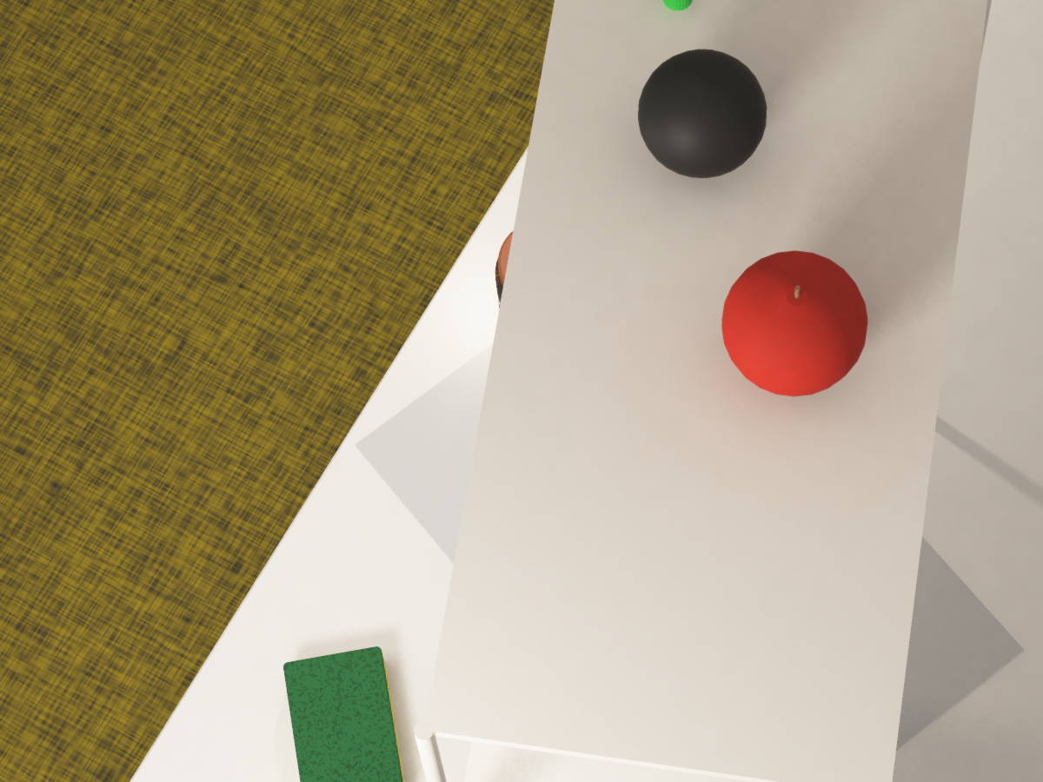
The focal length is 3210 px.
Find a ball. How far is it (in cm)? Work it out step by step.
Position in the image: (702, 113)
Opposite edges: (638, 113), (766, 113)
Size in pixels = 766 - 638 = 128 px
Physical size ≈ 6.5 cm
Depth = focal length * physical size / size in pixels = 3210 * 6.5 / 128 = 163.0 cm
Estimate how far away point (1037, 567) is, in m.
2.32
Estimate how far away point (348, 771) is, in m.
2.25
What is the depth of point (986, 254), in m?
2.42
